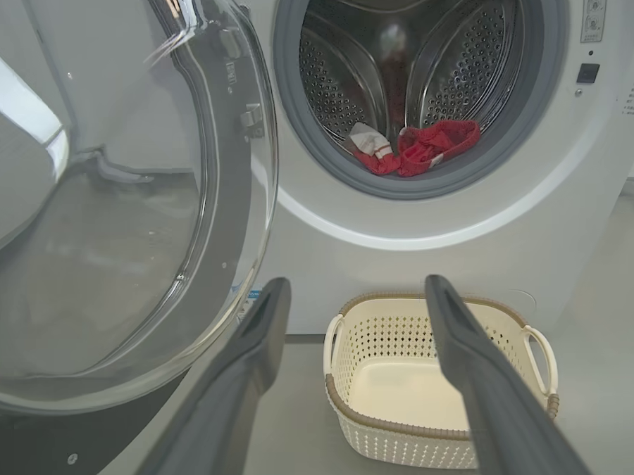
As far as I can tell, pixel x=451, y=65 is 25 inches from the camera.
The nearer to the camera, of pixel x=533, y=152 and pixel x=449, y=48, is pixel x=533, y=152.
In the real scene, pixel x=369, y=389 and pixel x=342, y=200 are separated by 12 inches, point to point.
Pixel x=342, y=200 appears at a camera distance of 19 inches.
